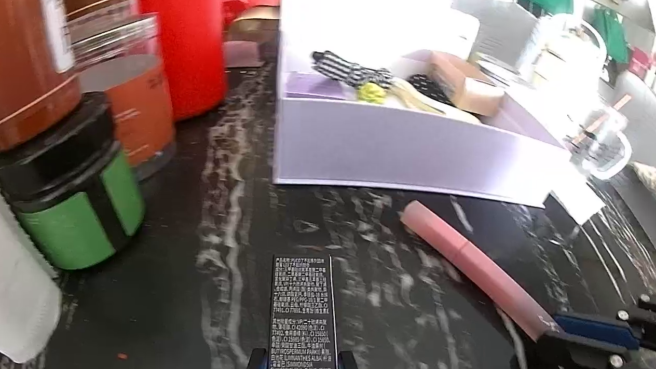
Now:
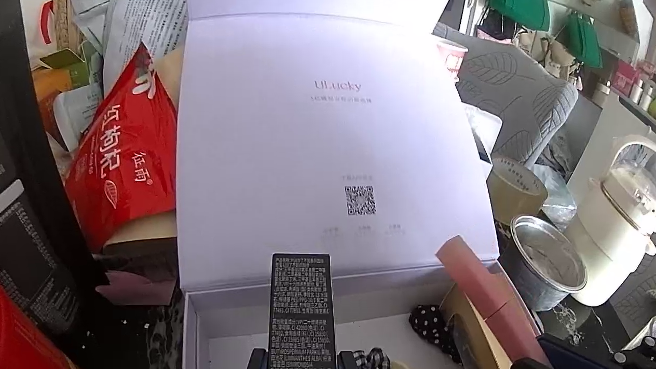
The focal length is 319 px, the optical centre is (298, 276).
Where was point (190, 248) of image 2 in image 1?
[288, 16]
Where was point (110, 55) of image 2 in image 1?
out of view
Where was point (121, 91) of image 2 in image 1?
out of view
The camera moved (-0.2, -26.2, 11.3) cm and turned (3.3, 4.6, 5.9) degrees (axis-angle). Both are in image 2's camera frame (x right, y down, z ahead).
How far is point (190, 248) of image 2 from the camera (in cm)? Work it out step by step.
Same point in image 1: (288, 16)
Lens distortion: too large to triangulate
Depth ≈ 17.6 cm
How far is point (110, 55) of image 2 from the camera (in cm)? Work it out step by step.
Same point in image 1: out of view, so can't triangulate
Depth ≈ 25.3 cm
